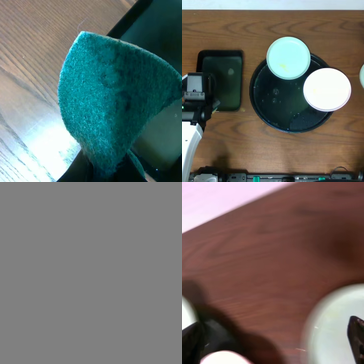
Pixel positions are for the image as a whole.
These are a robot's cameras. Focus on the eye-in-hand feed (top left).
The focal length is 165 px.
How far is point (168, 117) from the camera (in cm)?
23.1
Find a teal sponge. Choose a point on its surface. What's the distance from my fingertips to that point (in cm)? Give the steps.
Where the fingertips would meet: at (101, 149), depth ≈ 9.5 cm
Teal sponge: at (116, 101), depth ≈ 7.0 cm
Forward = object depth − fingertip depth = 7.0 − 9.5 = -2.5 cm
Right of the fingertips ≈ 0.7 cm
Down from the fingertips ≈ -2.9 cm
Straight-line distance = √(forward² + right² + down²) = √((-2.5)² + 0.7² + (-2.9)²) = 3.9 cm
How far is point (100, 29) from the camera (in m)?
0.24
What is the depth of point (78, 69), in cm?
7.5
